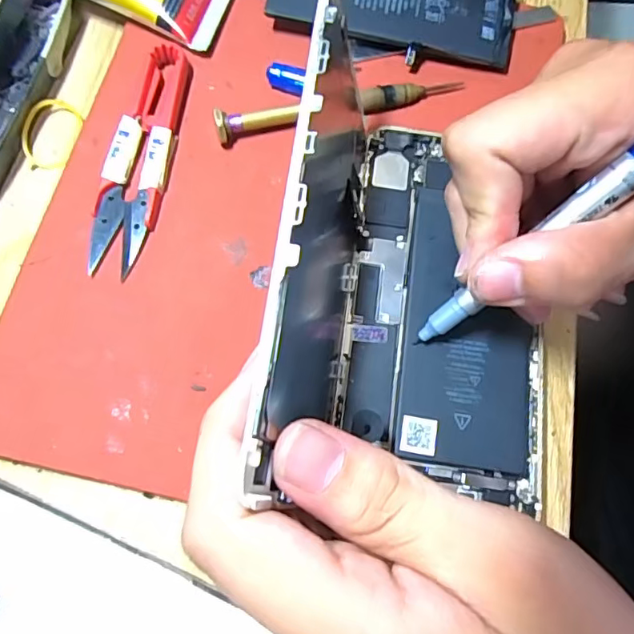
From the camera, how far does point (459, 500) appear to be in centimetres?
12.9

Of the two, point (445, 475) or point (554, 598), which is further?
point (445, 475)

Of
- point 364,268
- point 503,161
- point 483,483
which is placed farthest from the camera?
point 364,268

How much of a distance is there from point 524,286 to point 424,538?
8.1cm

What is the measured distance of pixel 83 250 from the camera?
0.21m

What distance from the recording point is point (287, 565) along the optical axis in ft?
0.37

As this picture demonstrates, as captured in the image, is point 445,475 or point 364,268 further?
point 364,268

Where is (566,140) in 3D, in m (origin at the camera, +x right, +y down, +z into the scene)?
(0.071, -0.050, 0.151)

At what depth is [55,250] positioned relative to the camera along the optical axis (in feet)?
0.68

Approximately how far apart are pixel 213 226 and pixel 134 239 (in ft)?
0.10

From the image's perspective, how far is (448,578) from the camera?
0.12 metres

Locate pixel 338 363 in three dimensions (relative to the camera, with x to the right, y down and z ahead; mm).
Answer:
(8, 17, 194)

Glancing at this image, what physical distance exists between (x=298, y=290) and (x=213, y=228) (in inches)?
1.67

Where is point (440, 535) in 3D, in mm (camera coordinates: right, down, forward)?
(29, 51, 123)

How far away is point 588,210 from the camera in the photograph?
16.0 cm

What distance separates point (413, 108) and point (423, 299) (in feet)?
0.30

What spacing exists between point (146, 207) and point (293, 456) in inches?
5.20

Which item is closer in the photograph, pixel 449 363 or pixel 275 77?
pixel 449 363

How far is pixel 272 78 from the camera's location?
9.09 inches

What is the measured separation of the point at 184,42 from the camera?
0.23 meters

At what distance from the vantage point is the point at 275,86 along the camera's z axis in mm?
232

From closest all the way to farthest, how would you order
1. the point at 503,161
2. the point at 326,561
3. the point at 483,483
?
the point at 326,561 < the point at 503,161 < the point at 483,483

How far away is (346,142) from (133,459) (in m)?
0.15
